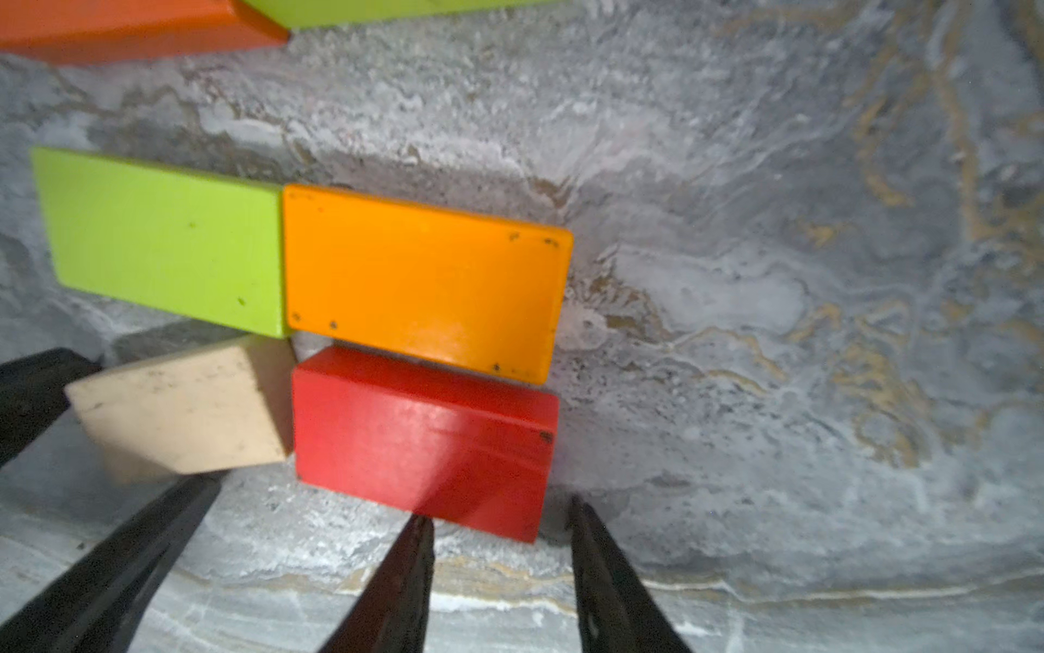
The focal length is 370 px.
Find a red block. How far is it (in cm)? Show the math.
Pixel: (436, 443)
Edge pixels: (294, 409), (549, 470)
Apparent size = √((549 − 294)² + (470 − 409)²) = 262 px
Actual size ≈ 5.9 cm
Distance from the camera = focal length × actual size ÷ apparent size = 370 × 5.9 ÷ 262 = 8.3 cm
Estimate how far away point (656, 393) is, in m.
0.085
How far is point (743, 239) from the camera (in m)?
0.074
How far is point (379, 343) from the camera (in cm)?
7.7
